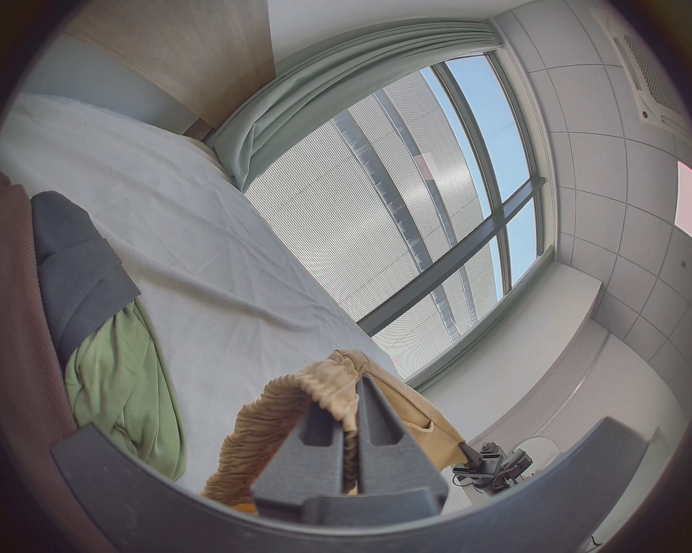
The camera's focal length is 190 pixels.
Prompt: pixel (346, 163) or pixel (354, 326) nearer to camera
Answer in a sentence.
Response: It's pixel (346, 163).

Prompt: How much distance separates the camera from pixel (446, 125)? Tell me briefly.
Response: Maybe 1037 mm.

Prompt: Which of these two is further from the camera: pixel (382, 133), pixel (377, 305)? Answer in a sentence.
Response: I think pixel (377, 305).

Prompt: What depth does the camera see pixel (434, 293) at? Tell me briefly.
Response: 1514 mm from the camera.

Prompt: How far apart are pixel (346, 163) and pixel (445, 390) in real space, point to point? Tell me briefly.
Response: ~2275 mm

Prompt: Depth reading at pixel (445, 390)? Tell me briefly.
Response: Around 1674 mm.

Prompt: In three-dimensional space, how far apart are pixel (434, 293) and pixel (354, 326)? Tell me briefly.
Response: Just about 804 mm.

